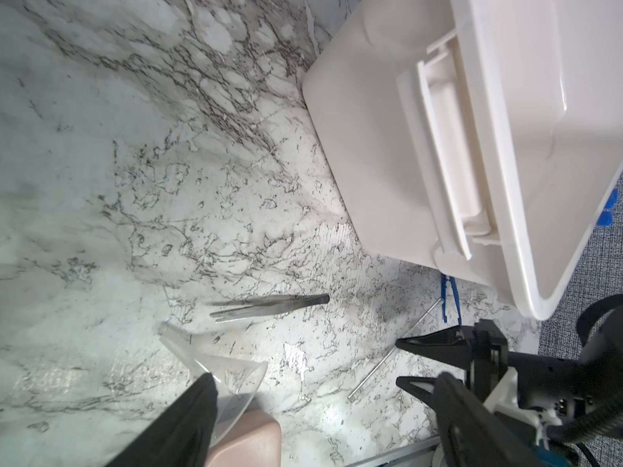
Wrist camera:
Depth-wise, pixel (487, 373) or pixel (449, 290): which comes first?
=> Pixel (487, 373) sits closer.
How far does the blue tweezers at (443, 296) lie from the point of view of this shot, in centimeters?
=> Looks like 38.7 cm.
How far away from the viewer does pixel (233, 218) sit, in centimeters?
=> 22.8 cm, roughly.
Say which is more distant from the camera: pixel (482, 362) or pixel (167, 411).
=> Pixel (482, 362).
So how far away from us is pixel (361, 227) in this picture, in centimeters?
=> Maybe 27.5 cm.
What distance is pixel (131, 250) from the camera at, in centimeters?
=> Depth: 19.2 cm.
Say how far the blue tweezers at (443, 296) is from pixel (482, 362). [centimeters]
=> Around 16.3 cm.
